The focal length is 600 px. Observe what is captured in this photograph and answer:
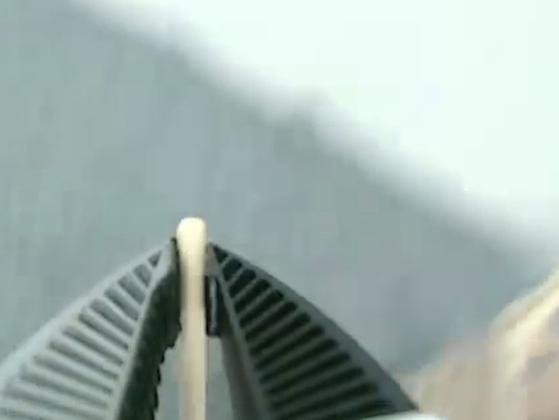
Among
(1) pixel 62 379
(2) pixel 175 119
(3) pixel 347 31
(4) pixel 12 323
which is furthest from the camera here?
(3) pixel 347 31

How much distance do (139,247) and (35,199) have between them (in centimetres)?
5.4

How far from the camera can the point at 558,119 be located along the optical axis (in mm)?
451

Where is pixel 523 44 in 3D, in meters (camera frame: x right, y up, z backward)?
(0.164, 0.112, -0.406)

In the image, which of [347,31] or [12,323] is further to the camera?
[347,31]

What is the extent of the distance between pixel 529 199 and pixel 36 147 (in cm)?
30.8

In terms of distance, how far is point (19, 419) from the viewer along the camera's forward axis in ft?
0.266

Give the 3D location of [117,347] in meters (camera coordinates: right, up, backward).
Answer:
(-0.026, -0.022, -0.095)

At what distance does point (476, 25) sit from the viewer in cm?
40.5

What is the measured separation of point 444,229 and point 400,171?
4.3cm

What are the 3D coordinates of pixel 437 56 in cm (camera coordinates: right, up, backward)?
(11.3, 11.0, -43.0)

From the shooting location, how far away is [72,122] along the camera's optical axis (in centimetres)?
30.0

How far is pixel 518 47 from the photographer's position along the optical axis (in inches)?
16.13

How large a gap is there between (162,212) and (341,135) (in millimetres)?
127

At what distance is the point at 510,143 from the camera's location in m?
0.422

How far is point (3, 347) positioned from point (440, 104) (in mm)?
308

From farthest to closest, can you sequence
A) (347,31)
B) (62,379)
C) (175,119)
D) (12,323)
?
(347,31), (175,119), (12,323), (62,379)

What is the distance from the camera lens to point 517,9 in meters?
0.386

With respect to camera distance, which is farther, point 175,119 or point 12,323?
point 175,119

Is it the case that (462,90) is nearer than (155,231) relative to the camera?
No

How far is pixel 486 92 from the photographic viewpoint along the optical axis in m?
0.437

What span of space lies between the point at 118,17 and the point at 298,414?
30.5 cm

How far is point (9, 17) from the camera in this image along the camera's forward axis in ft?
1.027
